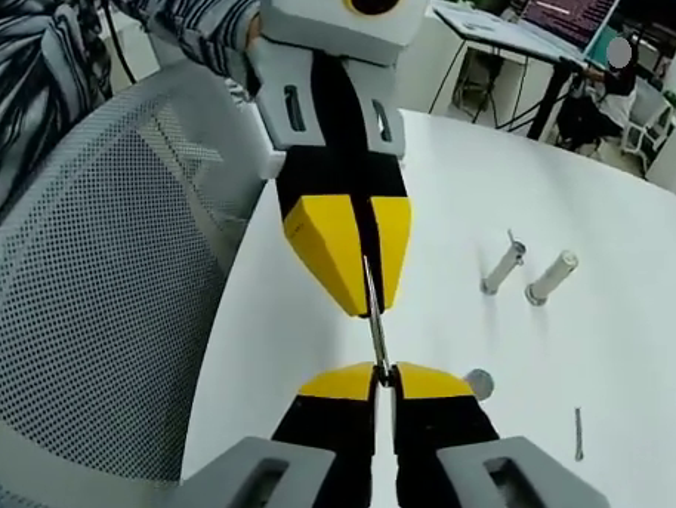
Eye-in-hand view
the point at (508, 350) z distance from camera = 23.5cm
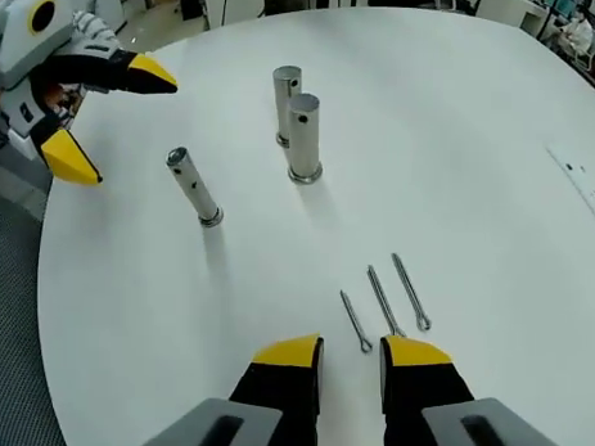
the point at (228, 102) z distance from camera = 25.6cm
